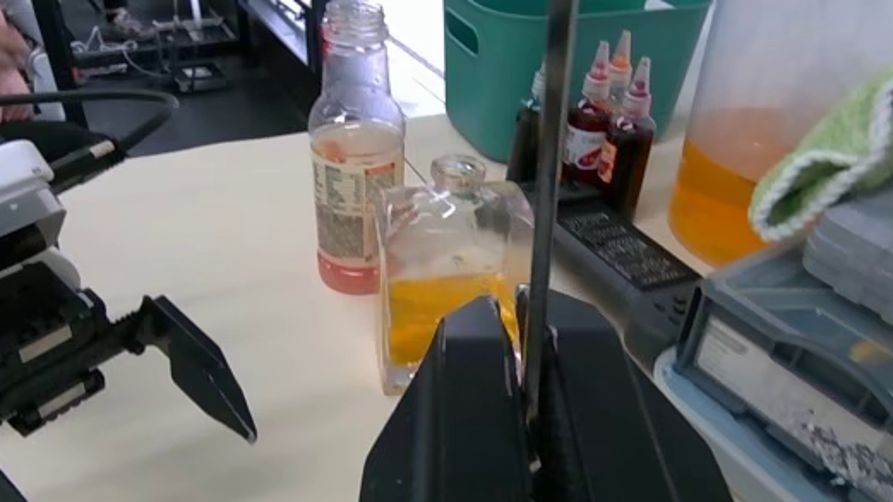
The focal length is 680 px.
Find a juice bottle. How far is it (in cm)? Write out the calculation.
Position in the image: (588, 119)
Edges: (576, 181), (602, 41)
Size in the image = sqrt((602 - 576)^2 + (181 - 41)^2) = 142 px
Real size ≈ 11.3 cm
Depth = focal length * real size / size in the image = 680 * 11.3 / 142 = 54.1 cm
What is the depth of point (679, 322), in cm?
42.0
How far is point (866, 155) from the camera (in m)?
0.333
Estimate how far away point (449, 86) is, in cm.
70.3
